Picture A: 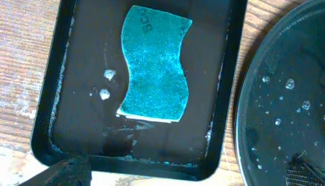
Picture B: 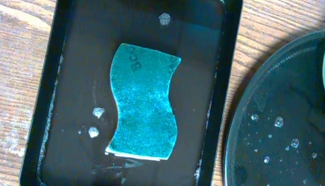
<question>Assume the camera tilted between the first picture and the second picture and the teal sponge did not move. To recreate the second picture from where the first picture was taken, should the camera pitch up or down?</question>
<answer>up</answer>
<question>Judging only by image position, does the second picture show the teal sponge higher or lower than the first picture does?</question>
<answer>lower</answer>
